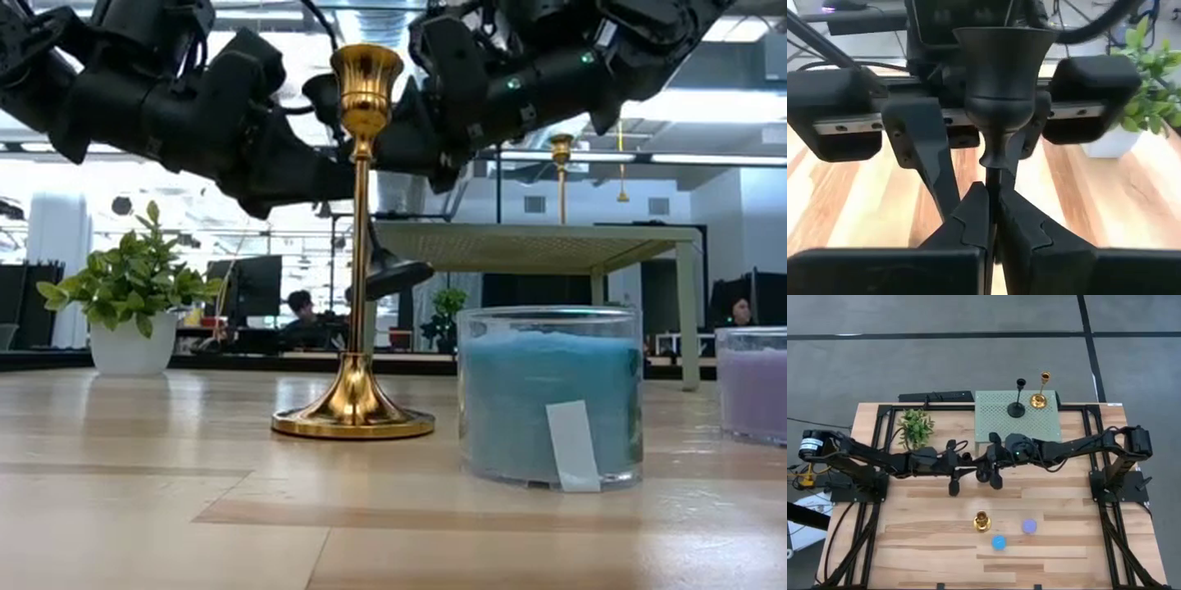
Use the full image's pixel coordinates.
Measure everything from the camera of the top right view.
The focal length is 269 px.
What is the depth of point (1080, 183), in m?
0.349
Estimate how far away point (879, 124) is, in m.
0.146
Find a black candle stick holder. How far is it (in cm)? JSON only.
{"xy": [999, 57], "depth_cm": 8.2}
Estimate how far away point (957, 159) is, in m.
0.384
